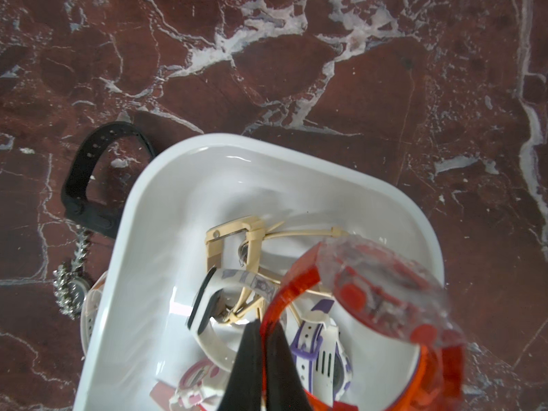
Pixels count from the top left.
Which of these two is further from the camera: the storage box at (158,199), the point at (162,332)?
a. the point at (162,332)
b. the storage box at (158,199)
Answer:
a
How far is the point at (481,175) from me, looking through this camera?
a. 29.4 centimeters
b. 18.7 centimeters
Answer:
b
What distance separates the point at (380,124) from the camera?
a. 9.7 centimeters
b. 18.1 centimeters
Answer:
b
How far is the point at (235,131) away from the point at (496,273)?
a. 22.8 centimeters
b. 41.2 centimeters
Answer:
a
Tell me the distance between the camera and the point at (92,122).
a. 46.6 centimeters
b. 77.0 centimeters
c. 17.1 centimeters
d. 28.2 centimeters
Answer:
c
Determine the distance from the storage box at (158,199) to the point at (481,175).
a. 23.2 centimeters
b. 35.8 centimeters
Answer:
a
